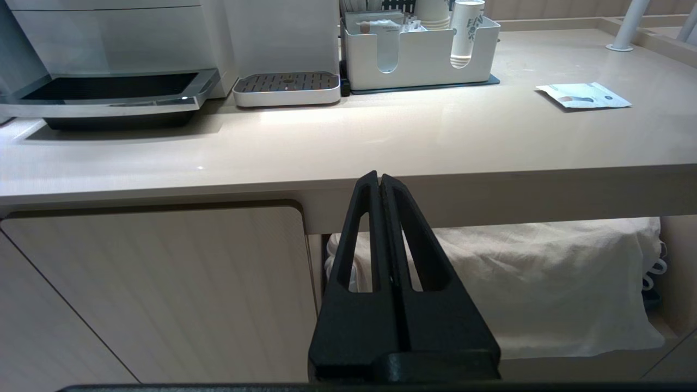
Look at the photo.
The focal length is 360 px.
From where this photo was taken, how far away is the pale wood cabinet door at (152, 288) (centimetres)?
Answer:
It's roughly 57.3 cm from the lens.
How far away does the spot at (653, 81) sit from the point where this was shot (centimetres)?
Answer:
69.5 cm or so.
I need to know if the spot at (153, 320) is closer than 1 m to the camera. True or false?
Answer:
true
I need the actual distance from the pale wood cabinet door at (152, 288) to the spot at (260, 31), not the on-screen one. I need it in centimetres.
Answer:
About 47.7 cm, straight-line.
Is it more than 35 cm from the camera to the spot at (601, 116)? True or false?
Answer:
true
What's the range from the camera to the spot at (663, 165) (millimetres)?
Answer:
Somewhere near 474 mm.
